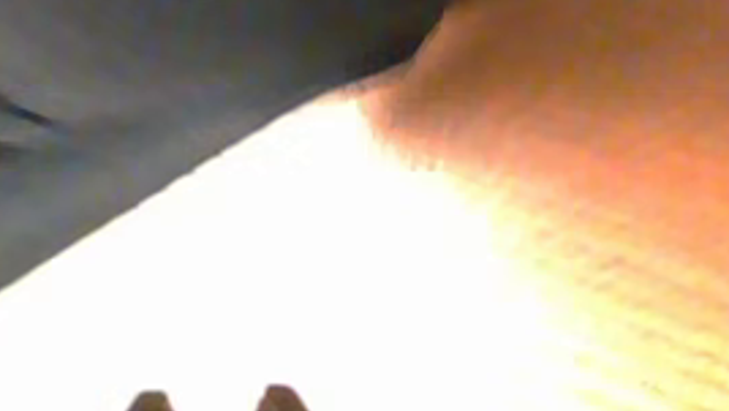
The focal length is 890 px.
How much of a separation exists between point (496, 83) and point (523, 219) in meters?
0.021

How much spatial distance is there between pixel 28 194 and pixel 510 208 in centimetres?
7.5

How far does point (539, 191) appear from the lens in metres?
0.134

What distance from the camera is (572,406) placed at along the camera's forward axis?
5.75 inches

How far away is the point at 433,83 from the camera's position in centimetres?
12.9

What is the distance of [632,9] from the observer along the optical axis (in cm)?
12.3

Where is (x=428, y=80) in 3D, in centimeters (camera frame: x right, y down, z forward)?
(0.9, -1.8, 12.9)

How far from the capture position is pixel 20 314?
149 millimetres

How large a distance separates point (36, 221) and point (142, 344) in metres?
0.028

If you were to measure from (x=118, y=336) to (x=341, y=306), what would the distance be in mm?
39

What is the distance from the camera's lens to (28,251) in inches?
5.63

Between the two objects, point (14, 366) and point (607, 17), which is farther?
point (14, 366)

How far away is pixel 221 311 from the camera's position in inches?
5.72

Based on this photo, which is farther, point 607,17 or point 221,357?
point 221,357

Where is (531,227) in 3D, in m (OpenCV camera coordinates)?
(0.024, 0.003, 0.136)

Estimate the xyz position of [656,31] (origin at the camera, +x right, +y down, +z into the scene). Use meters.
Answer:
(0.038, -0.024, 0.124)

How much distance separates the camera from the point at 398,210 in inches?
5.37

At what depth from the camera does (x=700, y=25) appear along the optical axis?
123 millimetres

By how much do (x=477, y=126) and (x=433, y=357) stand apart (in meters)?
0.038
